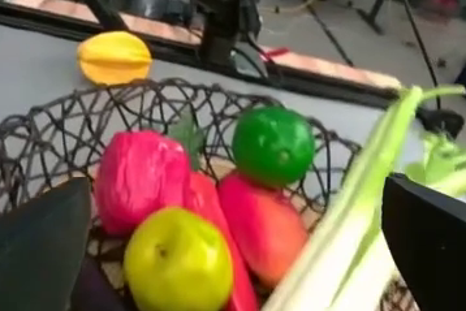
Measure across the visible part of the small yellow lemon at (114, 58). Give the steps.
True span ≈ 9.2 cm
Edge pixels: (79, 63), (150, 53)
Span in pixels = √((150 − 79)² + (63 − 53)²) = 72 px
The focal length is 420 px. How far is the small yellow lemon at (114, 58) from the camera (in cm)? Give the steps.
Depth = focal length × true span / span in pixels = 420 × 9.2 / 72 = 53.7 cm
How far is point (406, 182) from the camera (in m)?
0.098
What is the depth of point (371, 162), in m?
0.317
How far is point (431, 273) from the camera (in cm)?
8.6
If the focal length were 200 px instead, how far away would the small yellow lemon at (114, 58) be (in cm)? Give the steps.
Depth = focal length × true span / span in pixels = 200 × 9.2 / 72 = 25.6 cm
